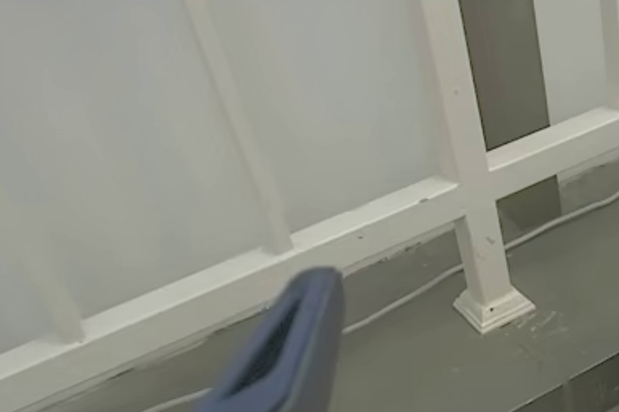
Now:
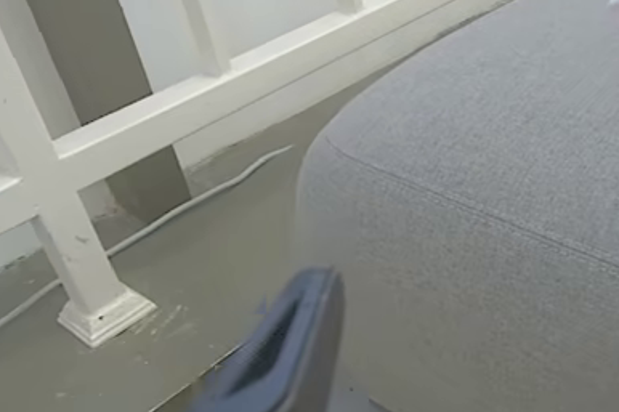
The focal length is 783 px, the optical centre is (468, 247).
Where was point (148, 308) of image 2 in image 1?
[528, 308]
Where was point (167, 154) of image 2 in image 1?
[558, 173]
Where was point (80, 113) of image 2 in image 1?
[487, 126]
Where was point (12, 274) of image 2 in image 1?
[410, 256]
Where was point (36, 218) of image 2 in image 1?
[462, 219]
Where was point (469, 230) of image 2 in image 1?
out of view
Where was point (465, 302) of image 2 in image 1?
out of view
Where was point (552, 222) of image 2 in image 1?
out of view
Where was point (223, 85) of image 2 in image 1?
out of view
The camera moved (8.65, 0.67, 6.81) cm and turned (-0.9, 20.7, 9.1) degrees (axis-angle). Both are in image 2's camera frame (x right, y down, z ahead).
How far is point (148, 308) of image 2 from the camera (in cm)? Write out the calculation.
In image 1: (528, 308)
Lens distortion: small
Without the rotation = (528, 308) rotated by (0.9, -20.7, -9.1) degrees = (249, 310)
Shift in x = 249 - 148 = 101 px
Pixels from centre = 249 - 468 = -219 px
Depth = (focal length * move right - pixels from centre * move ahead) / shift = (783 * 8.65 - (-219) * 6.81) / 101 = (6772.95 - (-1491.39)) / 101 = 8264.34 / 101 = 81.8 cm
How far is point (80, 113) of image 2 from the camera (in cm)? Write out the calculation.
In image 1: (487, 126)
Lens distortion: small
Without the rotation = (487, 126) rotated by (0.9, -20.7, -9.1) degrees = (172, 127)
Shift in x = 172 - 80 = 92 px
Pixels from centre = 172 - 468 = -296 px
Depth = (focal length * move right - pixels from centre * move ahead) / shift = (783 * 8.65 - (-296) * 6.81) / 92 = (6772.95 - (-2015.76)) / 92 = 8788.71 / 92 = 95.5 cm
